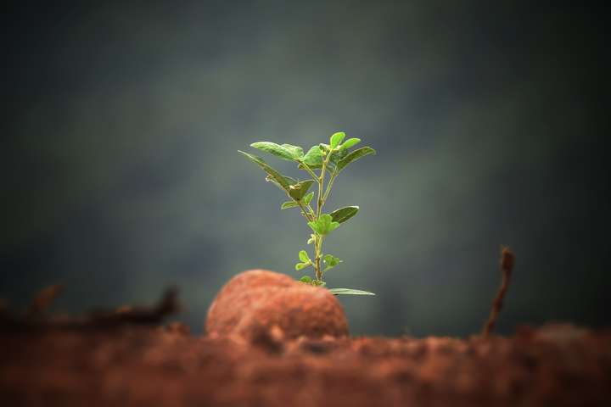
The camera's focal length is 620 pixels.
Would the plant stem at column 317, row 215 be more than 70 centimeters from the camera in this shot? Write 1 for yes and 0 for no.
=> 0
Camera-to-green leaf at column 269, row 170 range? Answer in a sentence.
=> The distance between the lens and the green leaf at column 269, row 170 is 40.1 centimeters.
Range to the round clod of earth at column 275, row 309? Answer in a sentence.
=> The z-distance from the camera to the round clod of earth at column 275, row 309 is 28.8 centimeters.
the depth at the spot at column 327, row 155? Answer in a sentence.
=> The spot at column 327, row 155 appears at a camera distance of 41.5 centimeters.
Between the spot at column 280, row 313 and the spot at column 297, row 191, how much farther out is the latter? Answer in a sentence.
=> The distance from the camera to the spot at column 297, row 191 minus the distance to the spot at column 280, row 313 comes out to 11.2 centimeters.
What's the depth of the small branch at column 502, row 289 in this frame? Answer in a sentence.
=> In camera coordinates, the small branch at column 502, row 289 has a depth of 30.7 centimeters.
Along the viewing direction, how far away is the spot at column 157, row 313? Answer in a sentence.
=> Measured from the camera, the spot at column 157, row 313 is 24.4 centimeters away.
